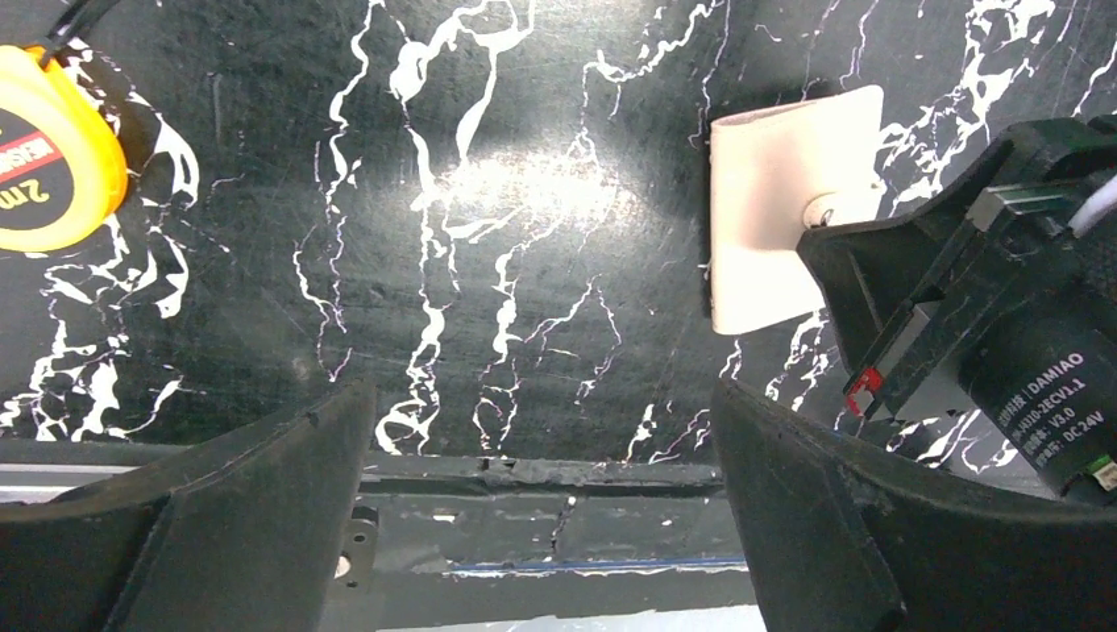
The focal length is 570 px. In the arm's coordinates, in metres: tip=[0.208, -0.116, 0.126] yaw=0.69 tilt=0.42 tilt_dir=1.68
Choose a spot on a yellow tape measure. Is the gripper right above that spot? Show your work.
Yellow tape measure: pixel (46, 145)
Spot straight below the gripper: (480, 234)
Error right in the image: about -0.135 m
Error up in the image: about 0.050 m
Image right, in the arm's axes = (cos(yaw), sin(yaw)) = (cos(0.69), sin(0.69)) = (0.771, 0.637)
Image up, in the arm's axes = (-sin(yaw), cos(yaw)) = (-0.637, 0.771)
Move = error right * image right + error up * image up = -0.135 * (0.771, 0.637) + 0.050 * (-0.637, 0.771) = (-0.136, -0.047) m
New position = tip + move = (0.208, -0.116) + (-0.136, -0.047) = (0.072, -0.163) m
Distance to move = sqrt((-0.136)^2 + (-0.047)^2) = 0.144 m
Lined up (within 0.02 m)? 0.144 >= 0.02, so no
